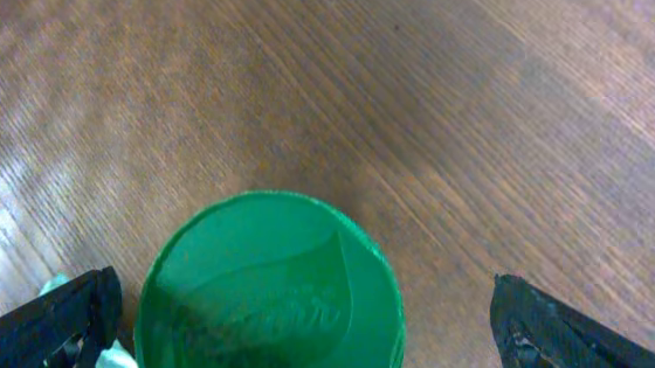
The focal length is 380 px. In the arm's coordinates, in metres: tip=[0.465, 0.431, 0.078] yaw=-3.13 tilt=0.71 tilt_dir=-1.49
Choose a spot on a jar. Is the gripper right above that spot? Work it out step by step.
Jar: at (271, 280)
Spot straight below the gripper: (296, 295)
Offset right in the picture ≈ -0.006 m
Offset up in the picture ≈ 0.003 m
Picture right, in the arm's axes = (cos(yaw), sin(yaw)) = (cos(-3.13), sin(-3.13)) = (-1.000, -0.012)
Picture up, in the arm's axes = (-sin(yaw), cos(yaw)) = (0.012, -1.000)
Move = offset right × picture right + offset up × picture up = -0.006 × (-1.000, -0.012) + 0.003 × (0.012, -1.000) = (0.006, -0.003) m
Target = tip + move = (0.465, 0.431) + (0.006, -0.003) = (0.471, 0.428) m
Length of the move = √(0.006² + (-0.003)²) = 0.007 m
Lined up (within 0.02 m)? 0.007 < 0.02, so yes
